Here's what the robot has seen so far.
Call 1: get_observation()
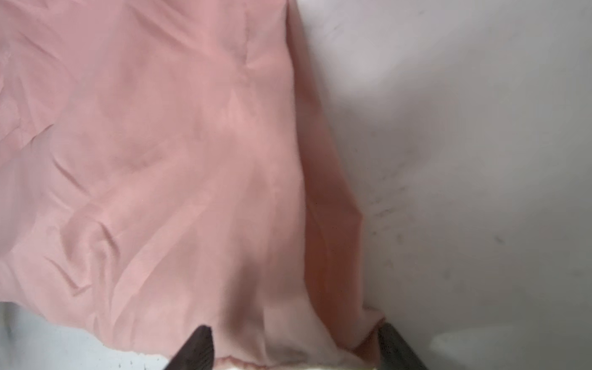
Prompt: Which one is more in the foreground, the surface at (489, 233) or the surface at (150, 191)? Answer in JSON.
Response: {"estimate": "surface at (489, 233)"}

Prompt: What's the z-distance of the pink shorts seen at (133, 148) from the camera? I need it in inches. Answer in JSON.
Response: {"estimate_in": 4.8}

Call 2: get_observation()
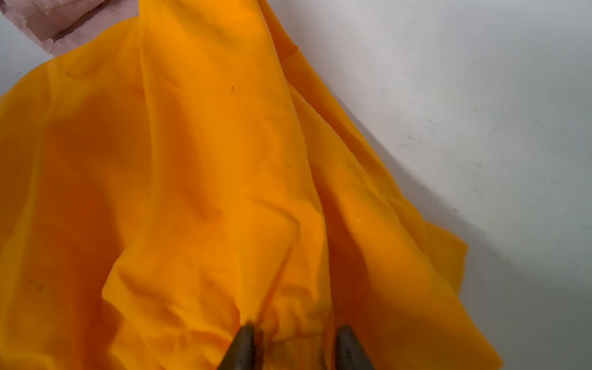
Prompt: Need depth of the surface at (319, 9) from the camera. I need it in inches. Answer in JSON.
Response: {"estimate_in": 8.1}

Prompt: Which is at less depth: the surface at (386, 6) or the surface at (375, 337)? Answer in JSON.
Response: {"estimate": "surface at (375, 337)"}

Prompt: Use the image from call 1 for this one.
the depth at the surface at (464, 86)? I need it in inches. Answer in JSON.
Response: {"estimate_in": 3.0}

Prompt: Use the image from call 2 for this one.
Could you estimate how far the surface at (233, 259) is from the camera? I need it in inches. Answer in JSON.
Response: {"estimate_in": 4.5}

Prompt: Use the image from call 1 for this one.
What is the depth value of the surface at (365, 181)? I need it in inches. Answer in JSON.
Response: {"estimate_in": 3.8}

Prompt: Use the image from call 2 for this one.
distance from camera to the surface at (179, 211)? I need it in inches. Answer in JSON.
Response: {"estimate_in": 4.7}

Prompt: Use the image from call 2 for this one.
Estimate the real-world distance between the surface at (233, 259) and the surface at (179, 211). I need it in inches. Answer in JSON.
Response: {"estimate_in": 1.2}

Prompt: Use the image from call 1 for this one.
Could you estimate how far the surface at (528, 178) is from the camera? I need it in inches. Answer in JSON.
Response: {"estimate_in": 2.8}

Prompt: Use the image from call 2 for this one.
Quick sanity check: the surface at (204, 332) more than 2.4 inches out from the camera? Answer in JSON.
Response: {"estimate": true}

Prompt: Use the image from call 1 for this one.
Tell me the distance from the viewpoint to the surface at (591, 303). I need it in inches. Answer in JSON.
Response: {"estimate_in": 2.7}

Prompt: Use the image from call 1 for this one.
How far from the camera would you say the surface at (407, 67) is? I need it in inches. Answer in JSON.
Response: {"estimate_in": 3.3}

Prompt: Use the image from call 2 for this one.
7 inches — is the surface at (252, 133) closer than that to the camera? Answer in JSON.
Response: {"estimate": true}

